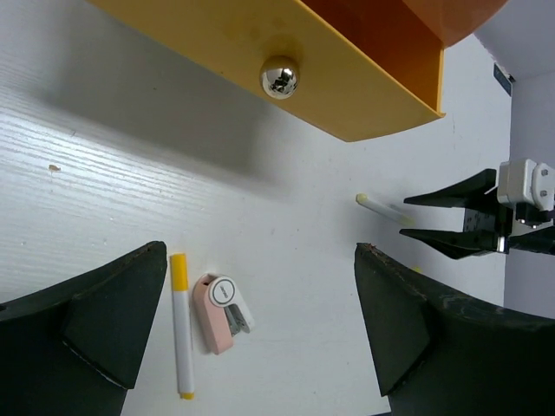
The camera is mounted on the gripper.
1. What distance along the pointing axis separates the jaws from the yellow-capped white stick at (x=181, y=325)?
1.0 in or so.
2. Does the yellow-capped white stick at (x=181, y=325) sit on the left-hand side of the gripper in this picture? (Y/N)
Y
